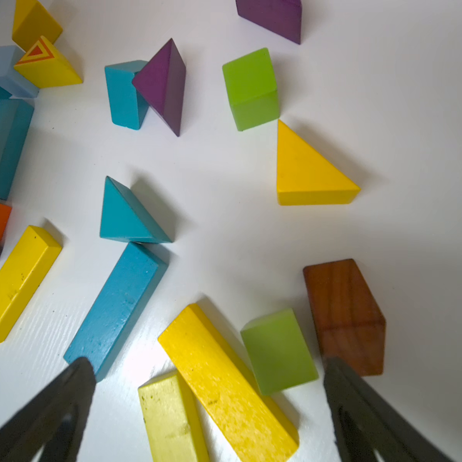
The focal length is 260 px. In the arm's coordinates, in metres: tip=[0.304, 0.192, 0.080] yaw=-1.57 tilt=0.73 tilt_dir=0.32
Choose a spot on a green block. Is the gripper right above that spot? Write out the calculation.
Green block: pixel (278, 352)
Going straight down, the gripper lands at: (234, 340)
Offset right in the image ≈ 0.026 m
Offset up in the image ≈ 0.001 m
Image right, in the arm's axes = (cos(yaw), sin(yaw)) = (cos(-1.57), sin(-1.57)) = (0.001, -1.000)
Image up, in the arm's axes = (-sin(yaw), cos(yaw)) = (1.000, 0.001)
Move = offset right * image right + offset up * image up = 0.026 * (0.001, -1.000) + 0.001 * (1.000, 0.001) = (0.001, -0.026) m
Goal = tip + move = (0.304, 0.192) + (0.001, -0.026) = (0.305, 0.166) m
Distance to move = sqrt(0.001^2 + (-0.026)^2) = 0.026 m
Lined up (within 0.02 m)? 0.026 >= 0.02, so no
